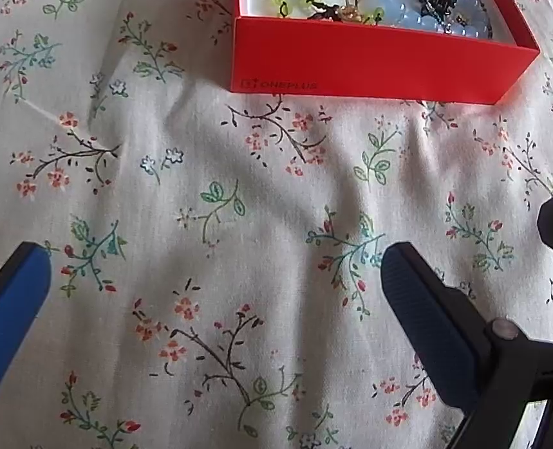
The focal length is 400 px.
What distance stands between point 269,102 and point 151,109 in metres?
0.063

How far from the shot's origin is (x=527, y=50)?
17.6 cm

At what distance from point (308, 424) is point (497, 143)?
18.9cm

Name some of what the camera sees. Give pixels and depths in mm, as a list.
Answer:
- floral bedspread (165, 181): 185 mm

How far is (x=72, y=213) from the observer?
172 mm

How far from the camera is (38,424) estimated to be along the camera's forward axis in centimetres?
14.2

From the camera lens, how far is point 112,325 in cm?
16.3

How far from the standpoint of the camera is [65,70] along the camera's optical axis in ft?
0.616

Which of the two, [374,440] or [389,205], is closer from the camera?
[374,440]

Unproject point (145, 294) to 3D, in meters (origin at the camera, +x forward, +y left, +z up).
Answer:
(0.170, 0.057, -0.033)

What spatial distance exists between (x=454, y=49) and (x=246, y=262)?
0.149 m

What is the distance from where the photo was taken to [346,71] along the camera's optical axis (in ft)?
0.626

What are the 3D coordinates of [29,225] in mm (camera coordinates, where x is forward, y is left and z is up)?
(165, 118, -6)

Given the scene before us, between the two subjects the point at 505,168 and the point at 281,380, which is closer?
the point at 281,380

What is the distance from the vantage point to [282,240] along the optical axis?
7.44 inches

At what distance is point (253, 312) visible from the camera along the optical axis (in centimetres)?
17.6

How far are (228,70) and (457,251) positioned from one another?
0.164 m

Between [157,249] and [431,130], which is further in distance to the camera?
[431,130]
